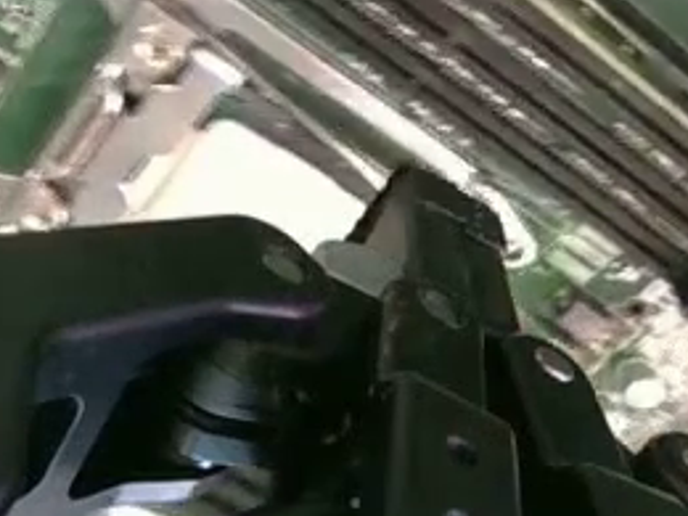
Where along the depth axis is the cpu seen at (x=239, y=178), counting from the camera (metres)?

0.207

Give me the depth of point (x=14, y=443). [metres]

0.075

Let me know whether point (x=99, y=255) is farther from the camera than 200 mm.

Nope.

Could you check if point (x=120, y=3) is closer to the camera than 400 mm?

Yep.

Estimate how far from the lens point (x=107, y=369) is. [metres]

0.095

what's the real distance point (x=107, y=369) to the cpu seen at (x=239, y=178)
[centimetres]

11.5

